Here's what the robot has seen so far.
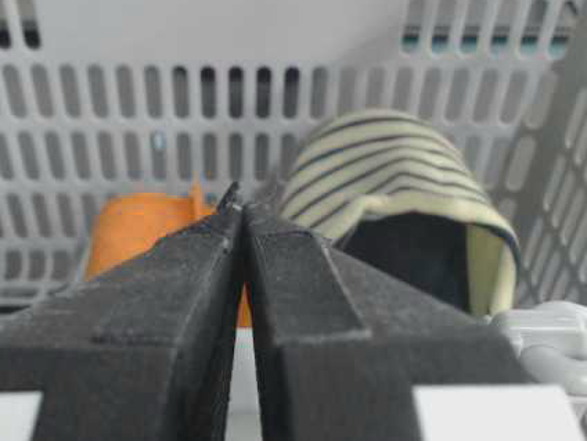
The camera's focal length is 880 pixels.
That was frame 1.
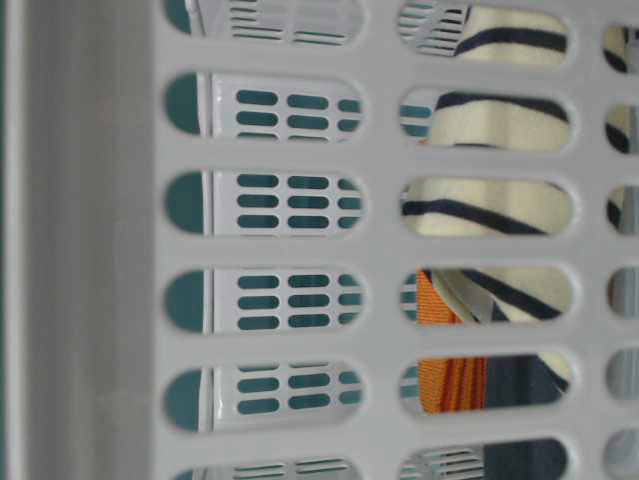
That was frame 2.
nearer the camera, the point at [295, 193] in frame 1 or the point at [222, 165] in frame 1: the point at [295, 193] in frame 1
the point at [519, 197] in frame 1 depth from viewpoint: 558 millimetres
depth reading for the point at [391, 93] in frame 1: 498 millimetres
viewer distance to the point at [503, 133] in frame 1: 528 millimetres
